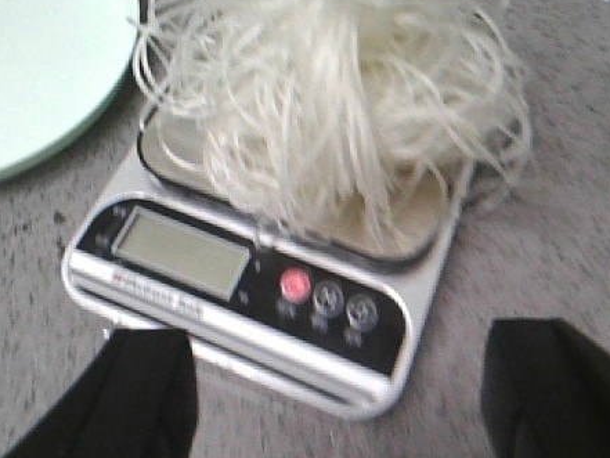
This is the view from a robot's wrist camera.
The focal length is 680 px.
### Give me the range from the camera to the surface at (490, 379).
10.7 cm

### Find the distance between the vermicelli located at (335, 79) and the camera.
23.0 cm

### Estimate the camera's range to the surface at (3, 353).
29.3 cm

### distance camera the surface at (253, 343)
27.3 cm

